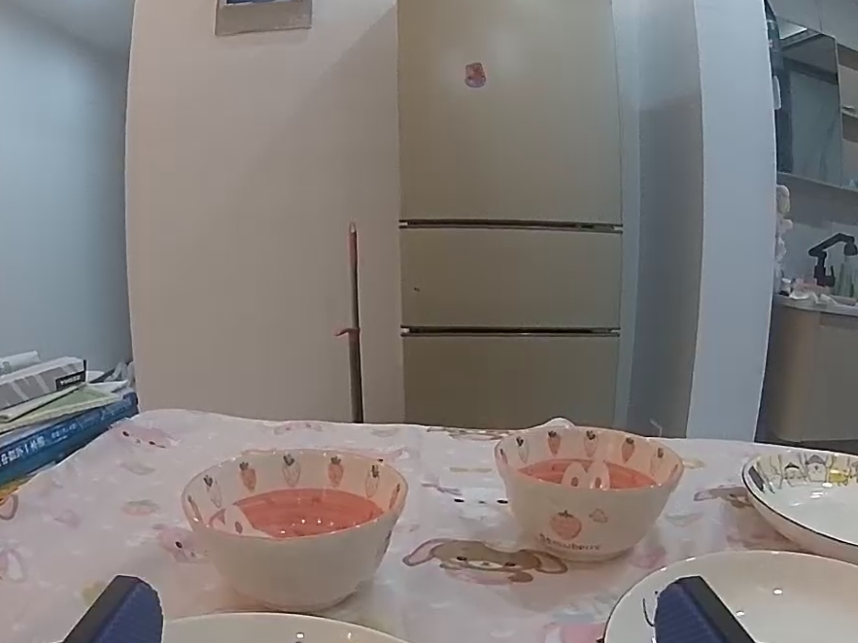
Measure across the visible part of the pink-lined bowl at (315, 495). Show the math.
Physical size ≈ 9.6 cm
Edge pixels: (194, 530), (392, 530)
Apparent size = 392 − 194 = 198 px
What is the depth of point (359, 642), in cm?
23.2
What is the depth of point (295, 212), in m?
1.754
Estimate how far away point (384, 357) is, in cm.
164.8
